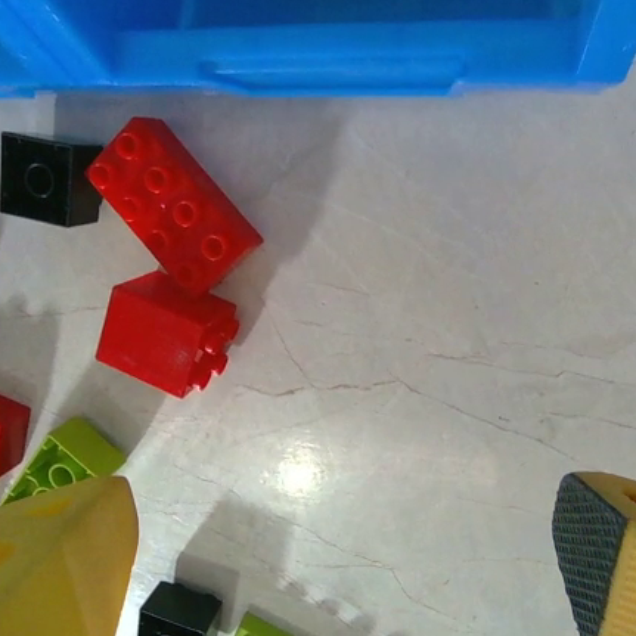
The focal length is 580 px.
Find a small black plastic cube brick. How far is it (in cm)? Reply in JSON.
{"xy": [43, 182], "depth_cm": 22.1}
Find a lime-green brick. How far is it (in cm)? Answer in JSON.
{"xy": [73, 455], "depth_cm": 24.4}
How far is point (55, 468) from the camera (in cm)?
25.2
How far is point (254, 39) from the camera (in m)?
0.159
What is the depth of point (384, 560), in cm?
24.8
